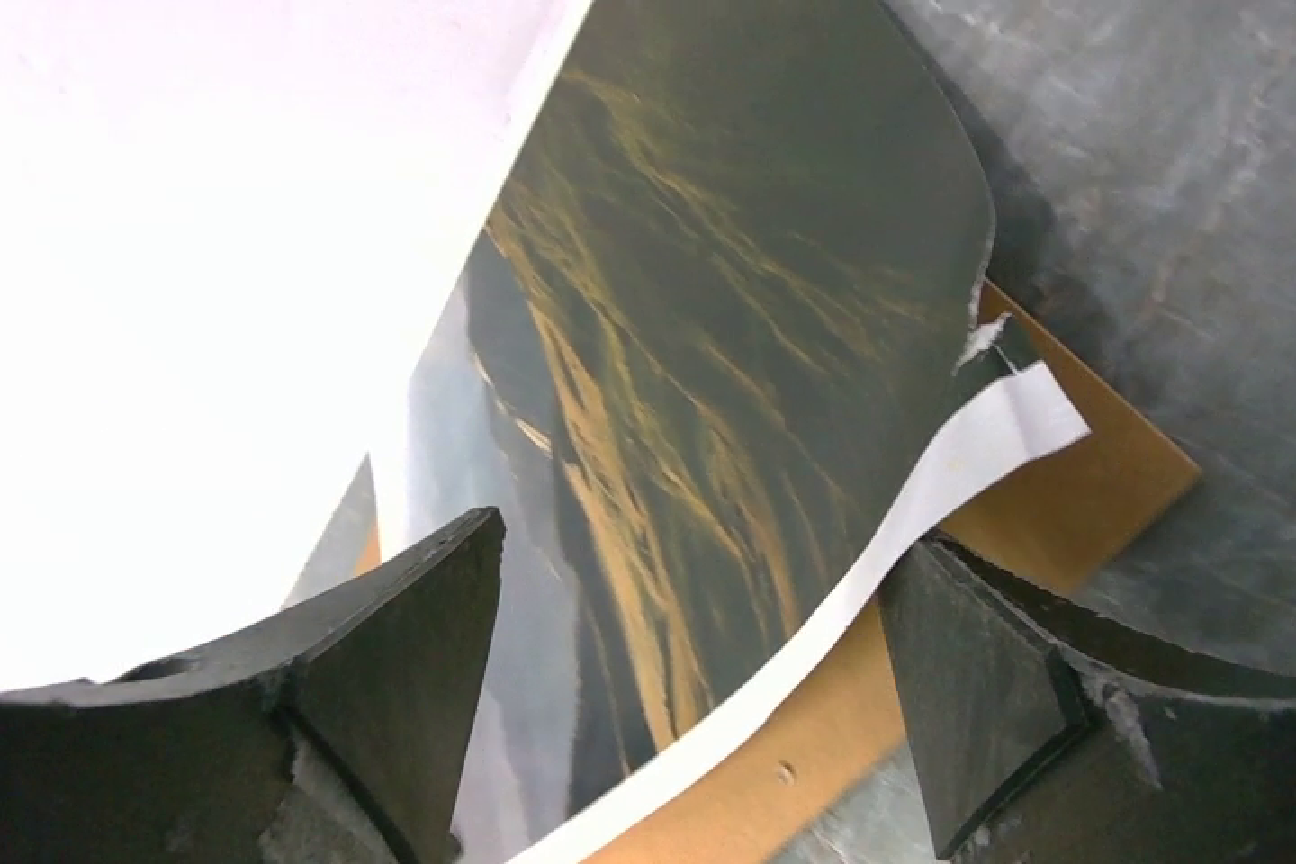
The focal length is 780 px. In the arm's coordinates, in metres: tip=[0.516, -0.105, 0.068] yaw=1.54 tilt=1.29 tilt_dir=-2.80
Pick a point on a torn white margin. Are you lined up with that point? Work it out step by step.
Torn white margin: pixel (998, 423)
Where the gripper would land if lowered vertically: (875, 538)
Gap right in the picture ≈ 0.042 m
Gap up in the picture ≈ 0.017 m
Picture right, in the arm's axes = (cos(yaw), sin(yaw)) = (cos(1.54), sin(1.54)) = (0.031, 1.000)
Picture up, in the arm's axes = (-sin(yaw), cos(yaw)) = (-1.000, 0.031)
Move = gap right × picture right + gap up × picture up = 0.042 × (0.031, 1.000) + 0.017 × (-1.000, 0.031) = (-0.016, 0.043) m
Target = tip + move = (0.516, -0.105) + (-0.016, 0.043) = (0.500, -0.062) m
Distance to move = √((-0.016)² + 0.043²) = 0.046 m
Lined up (within 0.02 m)? 0.046 ≥ 0.02, so no
